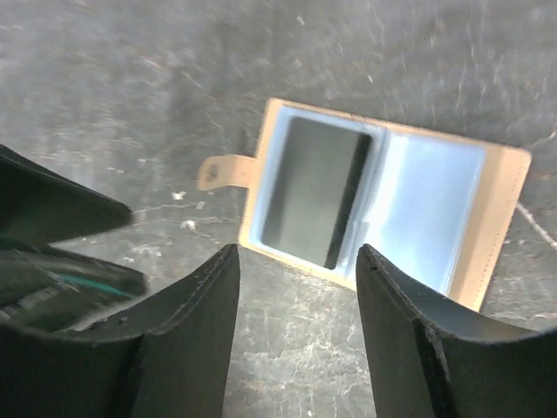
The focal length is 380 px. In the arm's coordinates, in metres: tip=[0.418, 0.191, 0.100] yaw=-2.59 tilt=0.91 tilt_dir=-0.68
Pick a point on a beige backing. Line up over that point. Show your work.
Beige backing: pixel (226, 171)
Going straight down, the gripper lands at: (358, 230)
Gap right in the image ~ -0.100 m
Gap up in the image ~ 0.038 m
Image right, in the arm's axes = (cos(yaw), sin(yaw)) = (cos(-2.59), sin(-2.59)) = (-0.852, -0.524)
Image up, in the arm's axes = (-sin(yaw), cos(yaw)) = (0.524, -0.852)
Move = gap right * image right + gap up * image up = -0.100 * (-0.852, -0.524) + 0.038 * (0.524, -0.852) = (0.105, 0.020) m
Target = tip + move = (0.418, 0.191) + (0.105, 0.020) = (0.523, 0.211) m
Distance to move = sqrt(0.105**2 + 0.020**2) = 0.107 m
Lined up already (within 0.02 m)? 0.107 >= 0.02, so no
